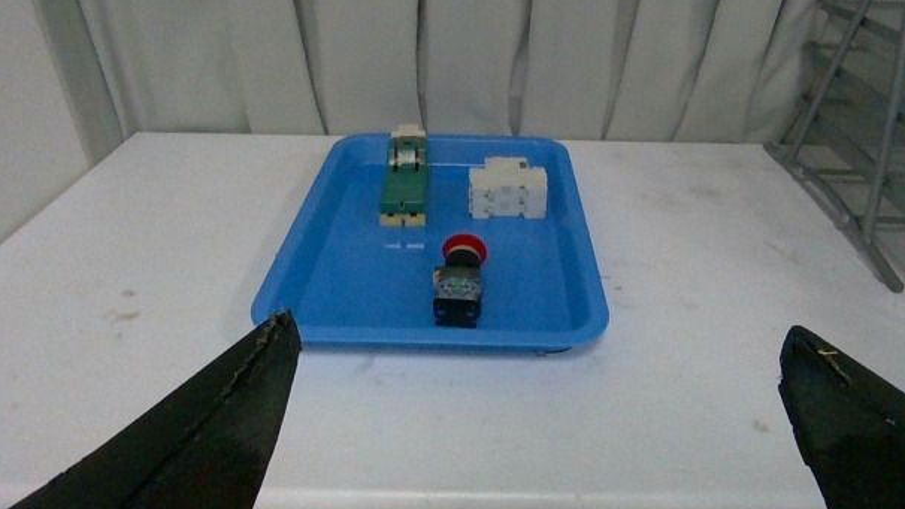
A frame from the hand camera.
Question: Determine how far the end effector tips are from the tray at (359, 278). Measure in millimetres.
Answer: 435 mm

